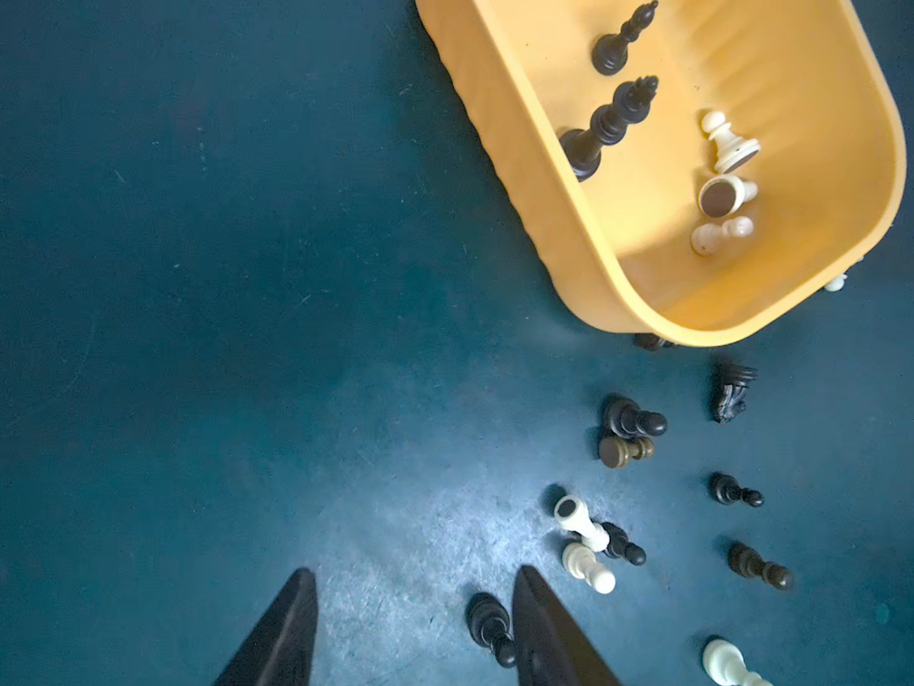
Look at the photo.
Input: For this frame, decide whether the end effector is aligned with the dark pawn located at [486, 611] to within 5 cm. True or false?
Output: false
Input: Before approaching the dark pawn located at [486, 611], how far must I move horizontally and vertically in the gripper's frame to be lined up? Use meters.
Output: right 0.036 m, down 0.108 m
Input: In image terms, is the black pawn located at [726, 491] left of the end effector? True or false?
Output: false
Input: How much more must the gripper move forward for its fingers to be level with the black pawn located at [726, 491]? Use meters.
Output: 0.114 m
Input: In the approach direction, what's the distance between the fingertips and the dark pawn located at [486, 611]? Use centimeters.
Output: 7.1 cm
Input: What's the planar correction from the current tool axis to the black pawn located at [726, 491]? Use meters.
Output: right 0.174 m, down 0.076 m
